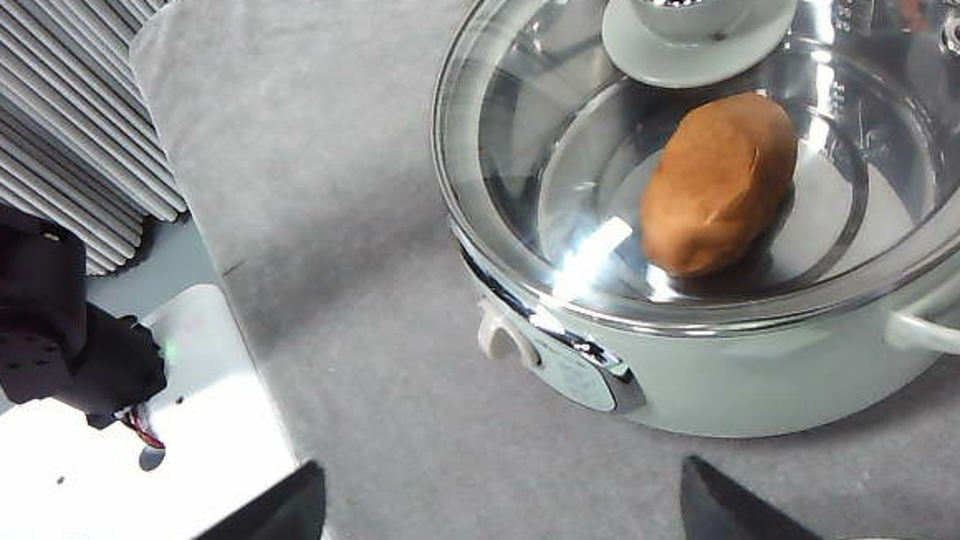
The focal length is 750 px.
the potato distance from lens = 32.0 cm
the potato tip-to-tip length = 9.0 cm
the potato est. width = 6.2 cm
